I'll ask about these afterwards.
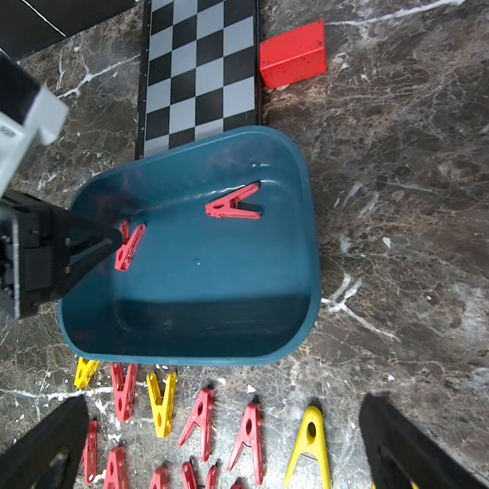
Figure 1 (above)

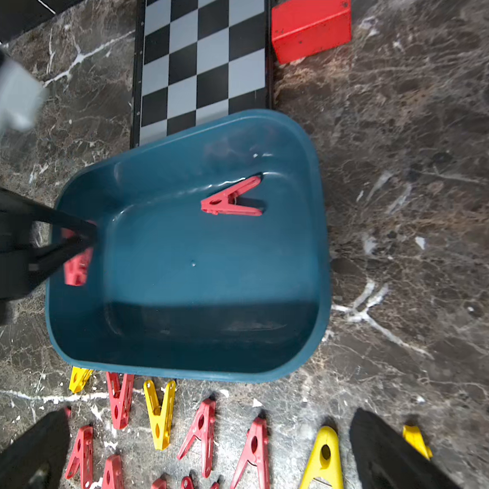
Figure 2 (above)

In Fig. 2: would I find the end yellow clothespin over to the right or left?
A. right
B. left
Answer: A. right
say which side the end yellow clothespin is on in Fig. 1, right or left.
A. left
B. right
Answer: A. left
